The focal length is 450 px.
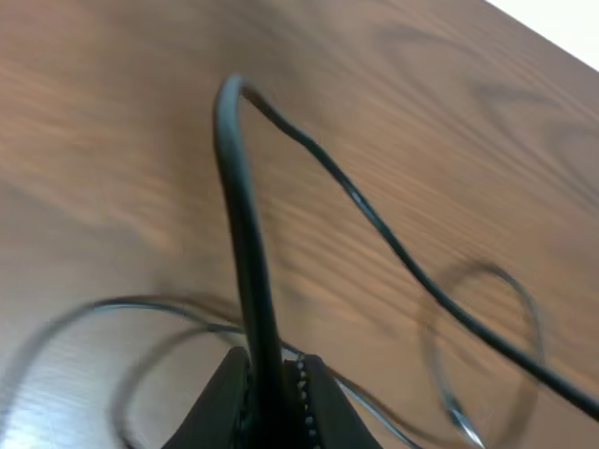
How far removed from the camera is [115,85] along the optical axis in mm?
322

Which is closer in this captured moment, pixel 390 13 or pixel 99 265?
pixel 99 265

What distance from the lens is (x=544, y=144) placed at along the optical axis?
1.538ft

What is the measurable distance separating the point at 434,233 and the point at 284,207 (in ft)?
0.465

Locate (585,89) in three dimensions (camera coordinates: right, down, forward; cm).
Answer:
(31.2, -14.8, 50.3)

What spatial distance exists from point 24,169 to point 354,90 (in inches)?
10.53

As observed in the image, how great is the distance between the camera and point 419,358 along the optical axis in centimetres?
38.5

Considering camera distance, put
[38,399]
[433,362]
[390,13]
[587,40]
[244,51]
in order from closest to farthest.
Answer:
[38,399], [244,51], [433,362], [390,13], [587,40]

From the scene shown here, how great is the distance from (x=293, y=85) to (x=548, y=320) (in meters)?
0.326

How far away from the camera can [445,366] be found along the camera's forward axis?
39.3 cm

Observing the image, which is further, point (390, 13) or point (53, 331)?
point (390, 13)

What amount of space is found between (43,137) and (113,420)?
198 mm

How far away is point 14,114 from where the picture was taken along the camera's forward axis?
0.295 metres

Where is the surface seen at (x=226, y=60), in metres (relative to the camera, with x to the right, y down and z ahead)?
(-0.059, -0.132, 0.355)

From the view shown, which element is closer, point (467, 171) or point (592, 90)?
point (467, 171)

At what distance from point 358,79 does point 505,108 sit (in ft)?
0.538

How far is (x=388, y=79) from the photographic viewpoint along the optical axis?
0.409m

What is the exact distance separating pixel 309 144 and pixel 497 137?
0.200 m

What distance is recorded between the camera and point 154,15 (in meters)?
0.339

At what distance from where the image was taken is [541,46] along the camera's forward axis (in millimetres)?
487

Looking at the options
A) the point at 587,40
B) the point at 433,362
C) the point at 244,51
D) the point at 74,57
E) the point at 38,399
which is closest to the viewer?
the point at 38,399

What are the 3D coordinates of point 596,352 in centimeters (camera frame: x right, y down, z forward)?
(29.3, 12.6, 45.9)

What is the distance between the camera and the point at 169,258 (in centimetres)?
32.1
